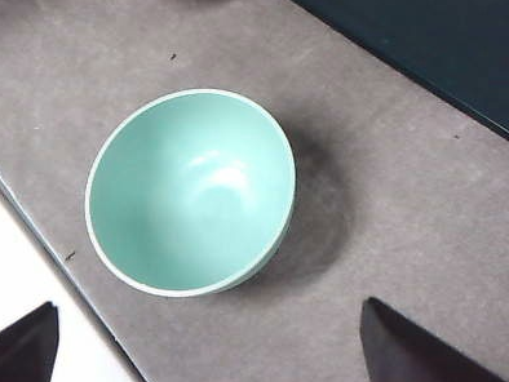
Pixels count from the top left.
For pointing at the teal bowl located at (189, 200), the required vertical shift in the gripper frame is down.
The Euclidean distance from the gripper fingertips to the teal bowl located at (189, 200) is 24.5 cm.
